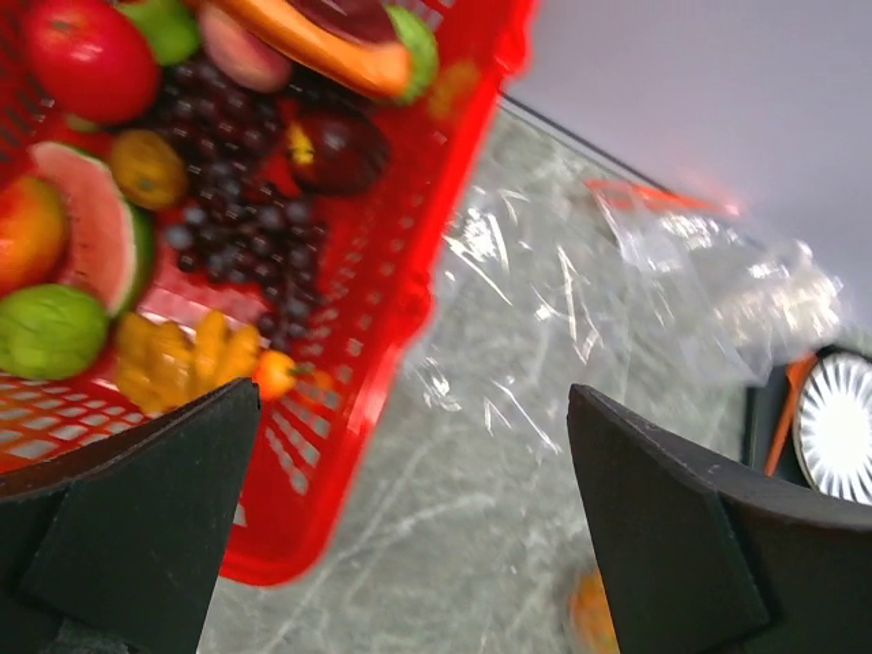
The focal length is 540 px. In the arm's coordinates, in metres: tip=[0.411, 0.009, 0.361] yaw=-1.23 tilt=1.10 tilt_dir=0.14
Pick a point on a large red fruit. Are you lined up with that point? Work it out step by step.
Large red fruit: pixel (91, 60)
Spot straight below the gripper: (323, 408)
Error right in the picture ≈ -0.152 m
Error up in the picture ≈ 0.227 m
Picture right, in the arm's axes = (cos(yaw), sin(yaw)) = (cos(-1.23), sin(-1.23)) = (0.334, -0.942)
Picture up, in the arm's axes = (-sin(yaw), cos(yaw)) = (0.942, 0.334)
Move = error right * picture right + error up * picture up = -0.152 * (0.334, -0.942) + 0.227 * (0.942, 0.334) = (0.163, 0.219) m
Goal = tip + move = (0.411, 0.009) + (0.163, 0.219) = (0.574, 0.228) m
Distance to move = sqrt(0.163^2 + 0.219^2) = 0.273 m
Lined up (within 0.02 m)? 0.273 >= 0.02, so no
